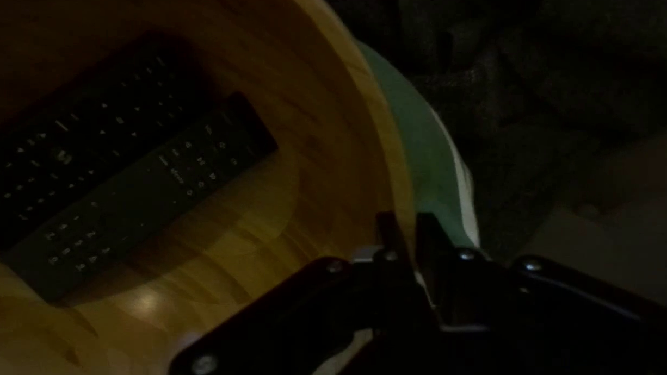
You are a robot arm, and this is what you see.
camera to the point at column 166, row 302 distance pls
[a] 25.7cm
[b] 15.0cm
a
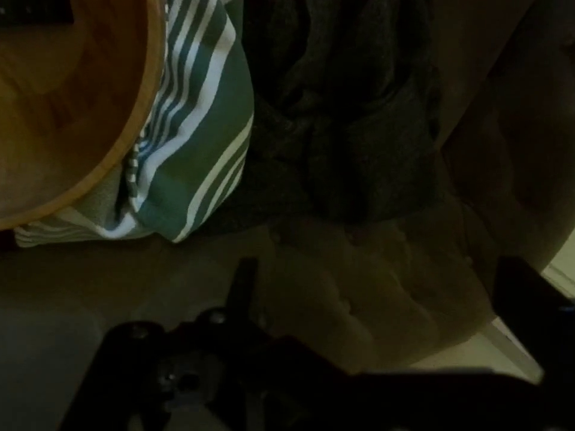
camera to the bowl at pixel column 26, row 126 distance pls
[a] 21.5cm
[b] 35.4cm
b
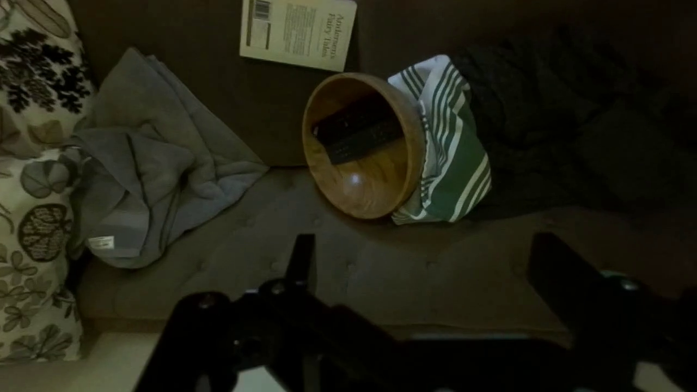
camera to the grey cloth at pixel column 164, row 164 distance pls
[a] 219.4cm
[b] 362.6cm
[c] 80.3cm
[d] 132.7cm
c
